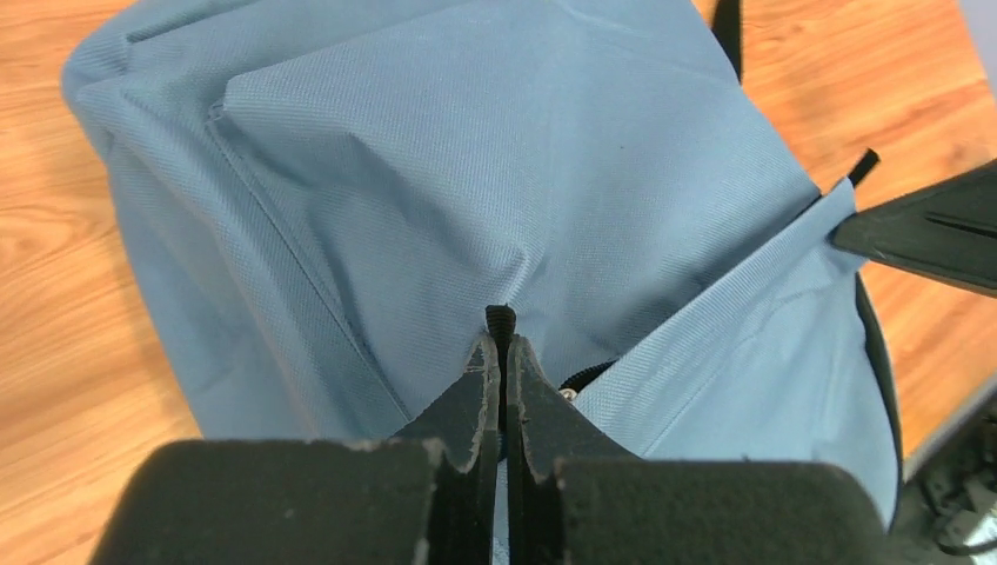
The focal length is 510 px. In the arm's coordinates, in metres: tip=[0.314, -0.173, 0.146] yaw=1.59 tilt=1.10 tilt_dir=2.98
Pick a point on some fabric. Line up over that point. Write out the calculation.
Fabric: at (396, 164)
Where the gripper would land: (415, 361)
Error right in the image ≈ -0.030 m
Error up in the image ≈ 0.067 m
Image right, in the arm's axes = (cos(yaw), sin(yaw)) = (cos(1.59), sin(1.59)) = (-0.019, 1.000)
Image up, in the arm's axes = (-sin(yaw), cos(yaw)) = (-1.000, -0.019)
Move = error right * image right + error up * image up = -0.030 * (-0.019, 1.000) + 0.067 * (-1.000, -0.019) = (-0.066, -0.031) m
Goal = tip + move = (0.314, -0.173) + (-0.066, -0.031) = (0.248, -0.204) m
Distance to move = sqrt((-0.066)^2 + (-0.031)^2) = 0.073 m
Lined up to begin with (within 0.02 m)? 0.073 >= 0.02, so no
